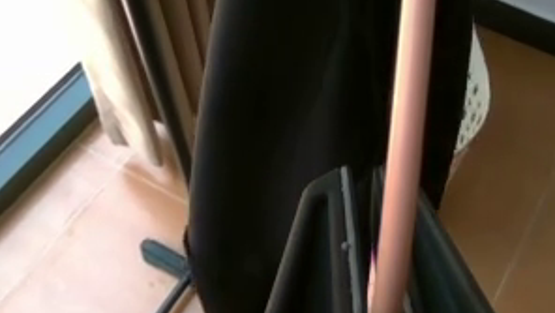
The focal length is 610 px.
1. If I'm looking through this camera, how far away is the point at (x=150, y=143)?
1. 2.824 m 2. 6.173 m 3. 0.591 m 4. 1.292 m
4. 1.292 m
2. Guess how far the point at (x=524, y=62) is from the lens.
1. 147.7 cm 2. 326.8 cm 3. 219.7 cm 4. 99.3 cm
1. 147.7 cm
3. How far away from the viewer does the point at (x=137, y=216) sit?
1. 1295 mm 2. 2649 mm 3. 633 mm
1. 1295 mm
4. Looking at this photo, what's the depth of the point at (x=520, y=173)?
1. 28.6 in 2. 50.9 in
2. 50.9 in
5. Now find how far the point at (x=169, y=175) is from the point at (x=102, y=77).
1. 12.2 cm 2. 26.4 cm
2. 26.4 cm
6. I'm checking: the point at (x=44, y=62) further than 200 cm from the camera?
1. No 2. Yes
1. No
